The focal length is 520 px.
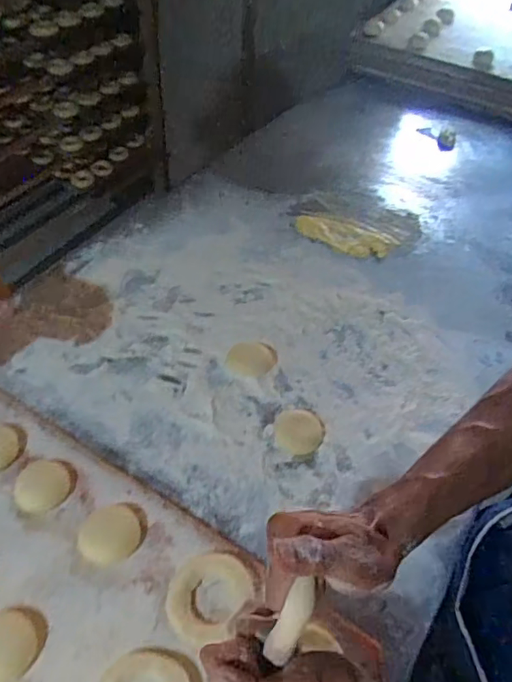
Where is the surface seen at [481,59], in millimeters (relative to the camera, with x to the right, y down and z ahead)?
(534, -666, 1222)

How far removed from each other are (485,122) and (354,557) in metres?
1.12

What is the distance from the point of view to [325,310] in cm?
71.6

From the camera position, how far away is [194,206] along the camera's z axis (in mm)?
834

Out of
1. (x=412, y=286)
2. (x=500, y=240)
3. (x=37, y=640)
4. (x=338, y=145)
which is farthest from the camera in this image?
(x=338, y=145)

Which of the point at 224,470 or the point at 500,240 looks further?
the point at 500,240

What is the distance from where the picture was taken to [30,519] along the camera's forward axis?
1.638ft

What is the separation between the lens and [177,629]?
43.5 centimetres

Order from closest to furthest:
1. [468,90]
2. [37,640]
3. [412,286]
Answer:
[37,640] < [412,286] < [468,90]

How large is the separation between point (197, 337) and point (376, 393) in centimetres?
23.5

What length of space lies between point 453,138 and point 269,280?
59.2 cm

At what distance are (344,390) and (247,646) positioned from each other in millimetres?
341

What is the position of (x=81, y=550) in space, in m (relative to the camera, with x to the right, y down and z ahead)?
(-0.163, 0.195, 0.482)

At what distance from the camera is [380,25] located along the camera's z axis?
1.33 m

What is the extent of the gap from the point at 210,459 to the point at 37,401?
0.21 m

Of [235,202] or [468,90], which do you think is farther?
[468,90]

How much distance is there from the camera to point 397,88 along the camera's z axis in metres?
1.18

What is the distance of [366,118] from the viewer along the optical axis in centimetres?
109.7

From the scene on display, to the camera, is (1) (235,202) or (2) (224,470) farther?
(1) (235,202)

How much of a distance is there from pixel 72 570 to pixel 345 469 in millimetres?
288

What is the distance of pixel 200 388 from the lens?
0.62 m

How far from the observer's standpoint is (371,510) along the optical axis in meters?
0.37

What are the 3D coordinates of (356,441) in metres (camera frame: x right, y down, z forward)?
(0.114, 0.114, 0.586)
